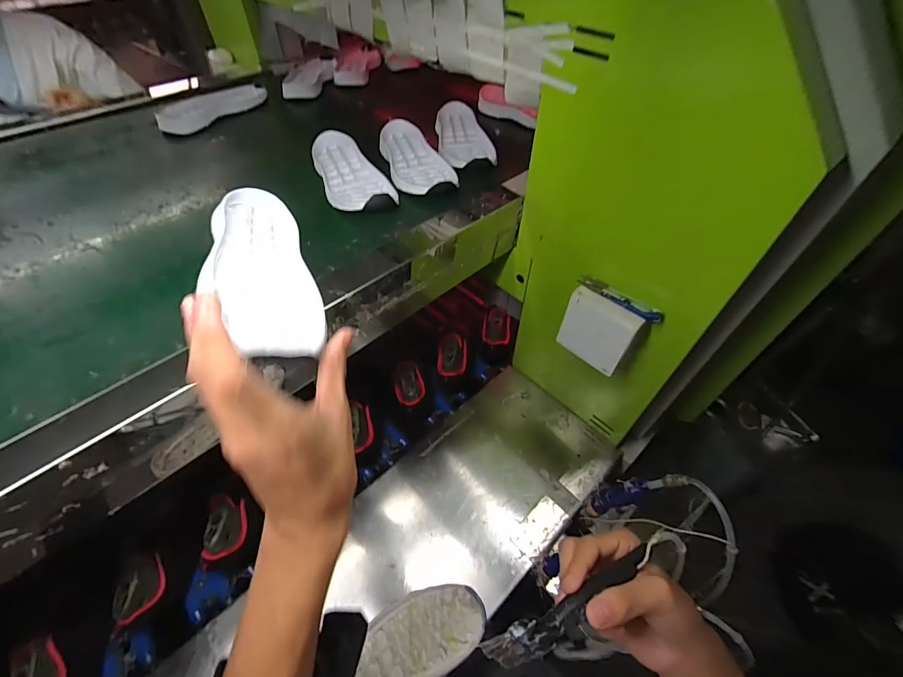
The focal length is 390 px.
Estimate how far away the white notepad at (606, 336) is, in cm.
47.5
